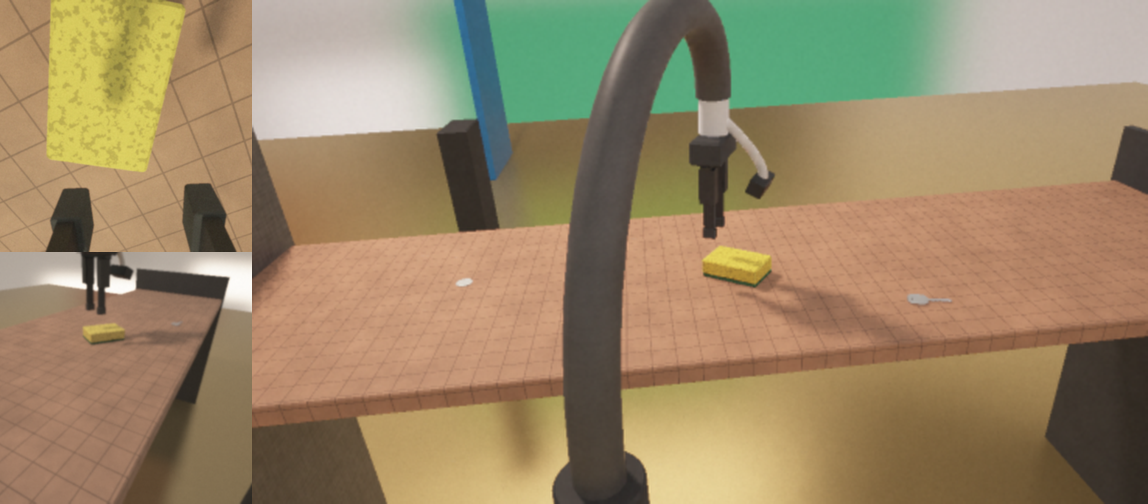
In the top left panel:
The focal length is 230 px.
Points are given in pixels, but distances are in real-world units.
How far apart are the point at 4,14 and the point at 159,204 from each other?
0.17m

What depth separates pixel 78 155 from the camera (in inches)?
5.48

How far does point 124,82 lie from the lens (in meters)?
0.12

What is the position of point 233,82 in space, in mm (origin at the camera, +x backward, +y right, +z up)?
(-150, 70, 28)

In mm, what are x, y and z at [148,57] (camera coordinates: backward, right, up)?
(-115, 11, 34)

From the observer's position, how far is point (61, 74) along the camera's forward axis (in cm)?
11.9

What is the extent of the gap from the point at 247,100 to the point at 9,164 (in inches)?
6.99

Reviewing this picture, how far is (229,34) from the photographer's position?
138 mm

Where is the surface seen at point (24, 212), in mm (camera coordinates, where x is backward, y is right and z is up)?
(-197, -85, -73)

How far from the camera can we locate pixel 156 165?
6.98 inches

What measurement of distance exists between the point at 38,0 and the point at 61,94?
57 mm

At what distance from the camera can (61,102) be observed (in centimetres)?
12.5

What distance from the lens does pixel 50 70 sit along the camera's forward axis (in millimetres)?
119

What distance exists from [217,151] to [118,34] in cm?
11.3

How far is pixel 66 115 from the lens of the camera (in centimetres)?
12.9

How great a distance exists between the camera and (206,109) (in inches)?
6.22

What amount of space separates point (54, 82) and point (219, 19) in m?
0.10
